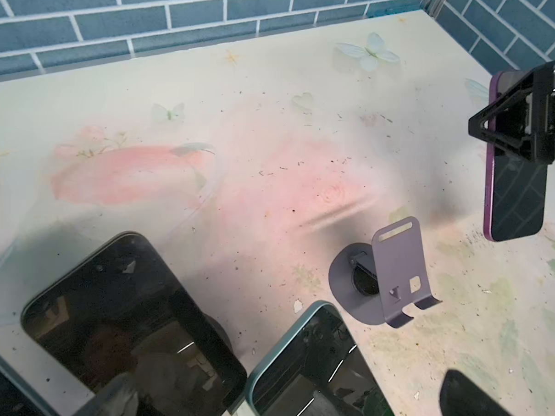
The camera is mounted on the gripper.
Input: After a horizontal flip (left swapped with right), which half of the image would the part of the dark-based phone stand at (385, 260) be in, right or left?
[a] right
[b] left
Output: [b] left
Input: To move the dark-based phone stand at (385, 260) closer to the middle of the picture, which way would it have to go, right or left?
[a] right
[b] left
Output: [b] left
